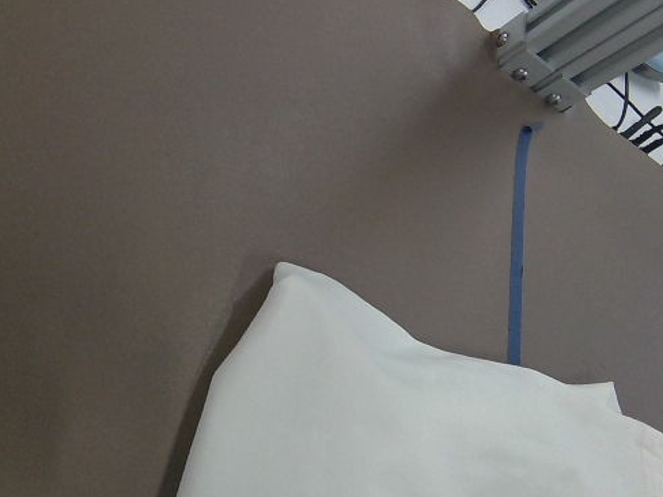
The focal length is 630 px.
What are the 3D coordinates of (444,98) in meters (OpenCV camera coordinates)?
(0.066, -0.088, 0.381)

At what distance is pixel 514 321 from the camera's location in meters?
0.354

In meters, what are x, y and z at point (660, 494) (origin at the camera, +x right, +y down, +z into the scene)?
(0.196, 0.147, 0.383)

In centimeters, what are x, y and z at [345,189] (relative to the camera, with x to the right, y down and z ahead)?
(0.7, -2.9, 31.1)

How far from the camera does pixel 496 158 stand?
1.285 ft

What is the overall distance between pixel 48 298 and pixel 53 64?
94mm

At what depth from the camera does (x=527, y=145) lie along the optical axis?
1.364 ft

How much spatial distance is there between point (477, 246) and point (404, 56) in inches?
4.61

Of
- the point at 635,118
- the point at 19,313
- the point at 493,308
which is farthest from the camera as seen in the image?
the point at 635,118

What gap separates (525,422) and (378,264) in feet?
0.384

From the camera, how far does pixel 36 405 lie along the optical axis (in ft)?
0.654

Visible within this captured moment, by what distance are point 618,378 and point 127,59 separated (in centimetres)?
33.3

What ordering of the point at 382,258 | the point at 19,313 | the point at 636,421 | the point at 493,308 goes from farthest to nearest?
the point at 636,421 > the point at 493,308 > the point at 382,258 > the point at 19,313

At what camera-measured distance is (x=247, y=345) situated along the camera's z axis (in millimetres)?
252

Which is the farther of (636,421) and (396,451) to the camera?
(636,421)

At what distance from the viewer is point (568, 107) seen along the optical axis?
0.440m

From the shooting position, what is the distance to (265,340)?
0.257 m

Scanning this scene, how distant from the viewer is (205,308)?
247 millimetres

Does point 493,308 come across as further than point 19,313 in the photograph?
Yes

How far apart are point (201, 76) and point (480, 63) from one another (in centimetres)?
20.5

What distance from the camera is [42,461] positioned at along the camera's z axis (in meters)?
0.195

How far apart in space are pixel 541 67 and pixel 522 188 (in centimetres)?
7.7

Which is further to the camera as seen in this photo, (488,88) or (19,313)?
(488,88)
